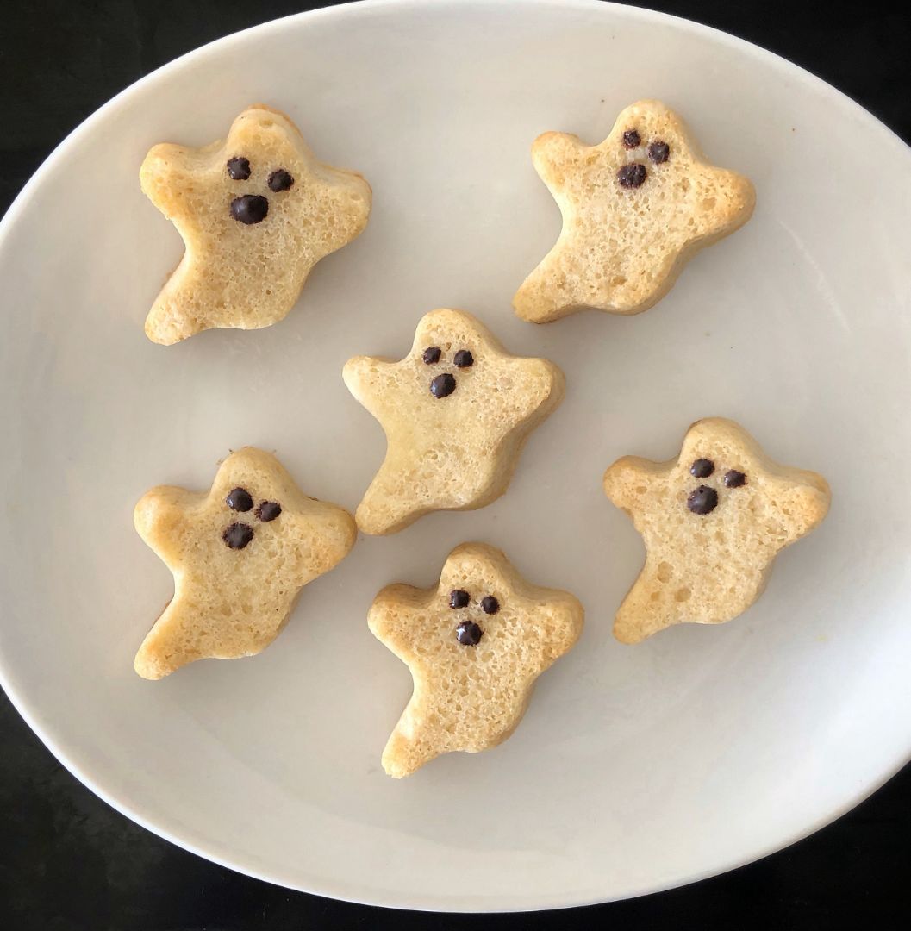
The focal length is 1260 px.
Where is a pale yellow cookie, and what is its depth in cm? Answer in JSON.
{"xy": [628, 214], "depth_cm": 29.0}
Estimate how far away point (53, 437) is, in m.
0.303
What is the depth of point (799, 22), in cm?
31.7
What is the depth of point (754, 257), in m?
0.300
